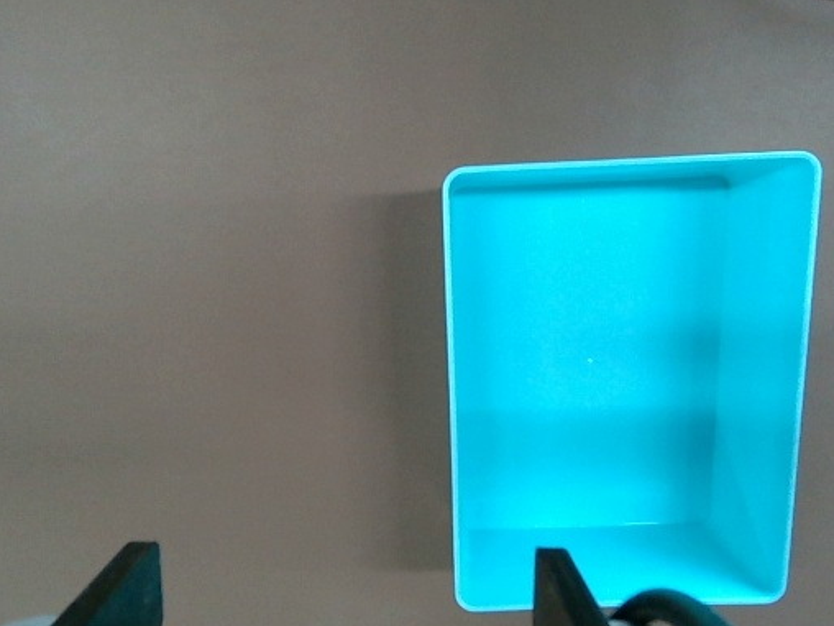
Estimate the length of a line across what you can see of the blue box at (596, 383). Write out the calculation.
Physical size ≈ 25.6 cm
Endpoints: (450, 388), (804, 376)
Size in the image = √((804 - 450)² + (388 - 376)²) = 354 px
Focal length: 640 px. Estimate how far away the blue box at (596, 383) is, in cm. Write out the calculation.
Distance = focal length · physical size / size in the image = 640 · 25.6 / 354 = 46.3 cm
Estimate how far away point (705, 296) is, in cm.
51.5
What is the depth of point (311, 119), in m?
0.50
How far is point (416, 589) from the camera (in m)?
0.57
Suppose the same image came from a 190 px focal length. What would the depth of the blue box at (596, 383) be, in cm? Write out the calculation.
Distance = focal length · physical size / size in the image = 190 · 25.6 / 354 = 13.7 cm
